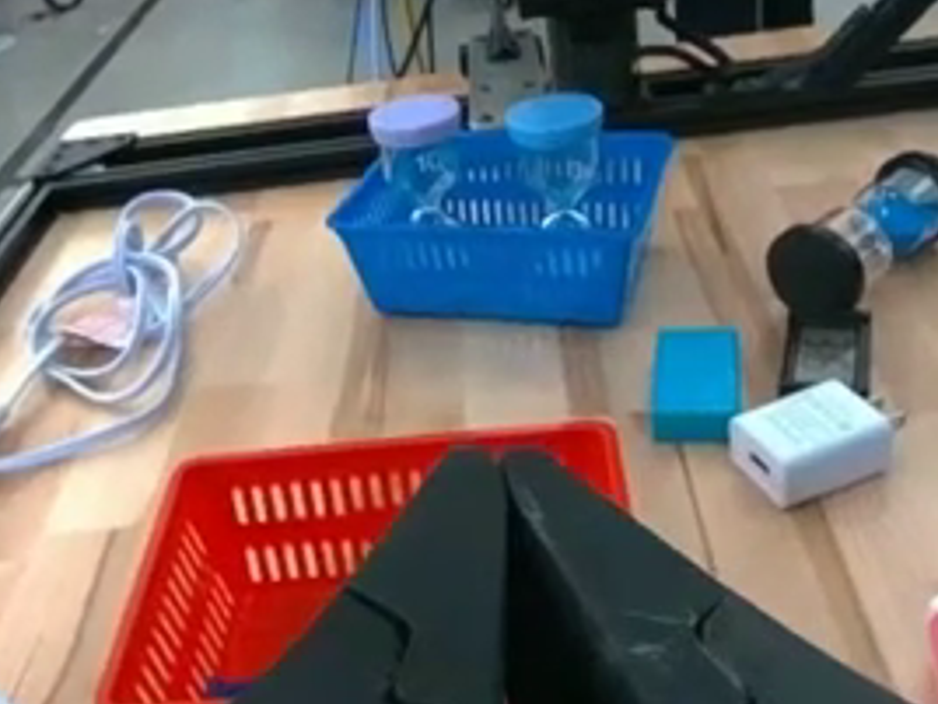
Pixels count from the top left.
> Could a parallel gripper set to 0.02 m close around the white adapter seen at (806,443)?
no
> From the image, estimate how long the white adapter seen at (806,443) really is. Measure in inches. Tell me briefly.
Along its longest axis, the white adapter seen at (806,443) measures 2.2 in.
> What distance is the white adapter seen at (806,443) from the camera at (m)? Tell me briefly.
Measured from the camera, the white adapter seen at (806,443) is 0.411 m away.
